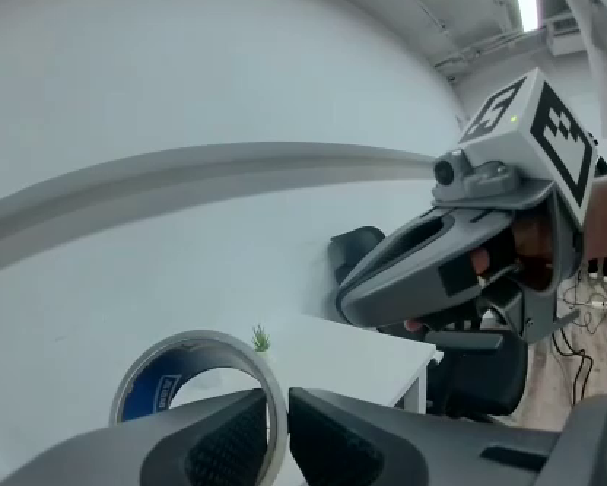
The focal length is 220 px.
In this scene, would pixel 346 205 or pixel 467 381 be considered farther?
pixel 346 205

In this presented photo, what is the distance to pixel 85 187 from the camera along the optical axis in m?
0.51

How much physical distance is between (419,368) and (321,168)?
1.01 m

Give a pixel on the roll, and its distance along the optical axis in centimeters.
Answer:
(194,342), 10.0 centimeters

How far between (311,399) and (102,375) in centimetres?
83.2

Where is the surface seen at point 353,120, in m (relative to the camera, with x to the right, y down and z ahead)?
(0.277, -0.666, 1.154)

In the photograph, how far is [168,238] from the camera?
0.68 metres

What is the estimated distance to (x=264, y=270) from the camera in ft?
2.92

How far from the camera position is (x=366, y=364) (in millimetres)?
504

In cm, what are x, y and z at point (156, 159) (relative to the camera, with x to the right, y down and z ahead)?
(-44.4, -27.7, 59.6)

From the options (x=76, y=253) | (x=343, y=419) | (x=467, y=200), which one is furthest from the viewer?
(x=76, y=253)

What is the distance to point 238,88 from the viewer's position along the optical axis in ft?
2.47

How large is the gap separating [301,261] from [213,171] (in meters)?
0.54

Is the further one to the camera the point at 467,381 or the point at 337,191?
the point at 337,191

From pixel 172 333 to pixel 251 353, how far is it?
0.72 metres

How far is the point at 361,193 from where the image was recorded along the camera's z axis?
53.37 inches

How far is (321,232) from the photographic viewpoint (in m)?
1.11

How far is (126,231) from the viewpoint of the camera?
59.3 centimetres
